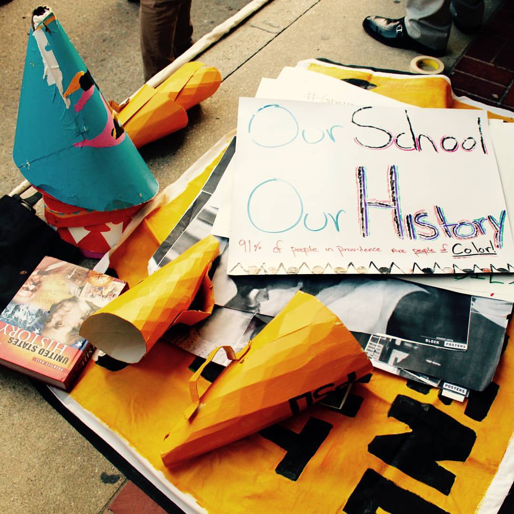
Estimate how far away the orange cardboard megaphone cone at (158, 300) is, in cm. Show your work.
Edges: (80, 335), (218, 242)
Actual span: about 24.4 cm
Apparent span = sqrt((218 - 80)^2 + (335 - 242)^2) = 166 px
Focal length: about 490 px
Depth = focal length * actual span / apparent span = 490 * 24.4 / 166 = 72.0 cm
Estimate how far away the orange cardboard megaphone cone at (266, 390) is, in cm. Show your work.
Edges: (162, 460), (363, 350)
Actual span: about 29.7 cm
Apparent span = sqrt((363 - 162)^2 + (460 - 350)^2) = 229 px
Depth = focal length * actual span / apparent span = 490 * 29.7 / 229 = 63.6 cm
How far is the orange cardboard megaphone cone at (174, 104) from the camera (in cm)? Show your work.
Edges: (122, 127), (221, 76)
Actual span: about 23.9 cm
Apparent span = sqrt((221 - 122)^2 + (127 - 76)^2) = 111 px
Depth = focal length * actual span / apparent span = 490 * 23.9 / 111 = 105.5 cm
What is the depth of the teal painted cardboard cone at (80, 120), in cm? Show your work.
Edges: (34, 8), (151, 199)
Actual span: about 36.3 cm
Apparent span = sqrt((151 - 34)^2 + (199 - 8)^2) = 224 px
Depth = focal length * actual span / apparent span = 490 * 36.3 / 224 = 79.4 cm
